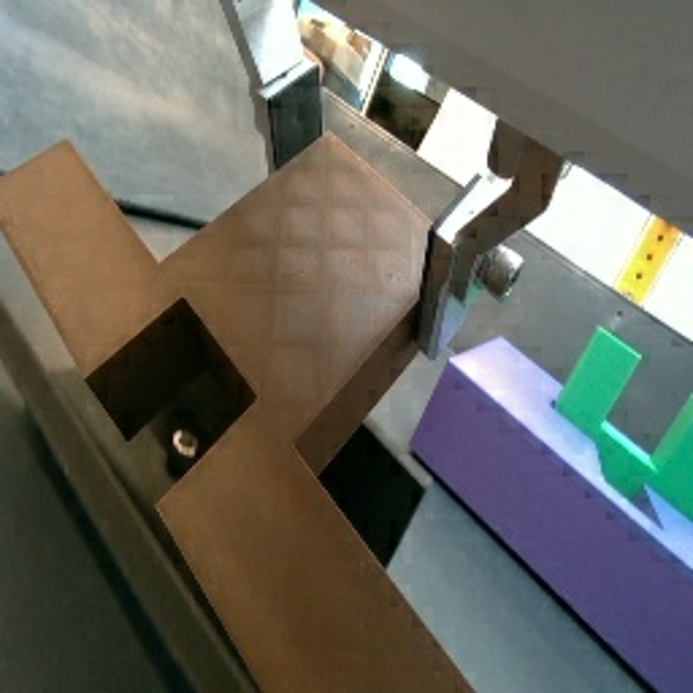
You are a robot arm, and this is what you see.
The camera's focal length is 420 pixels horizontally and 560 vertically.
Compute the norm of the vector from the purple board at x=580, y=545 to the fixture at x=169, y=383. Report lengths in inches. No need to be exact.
9

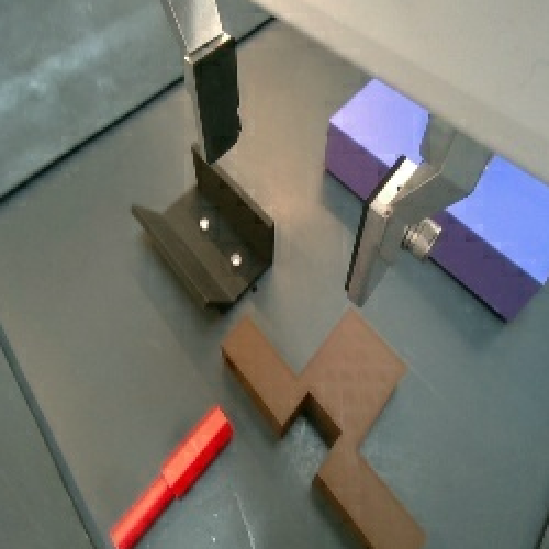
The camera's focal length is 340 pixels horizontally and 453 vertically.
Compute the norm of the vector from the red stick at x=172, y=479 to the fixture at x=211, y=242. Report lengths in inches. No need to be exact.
7

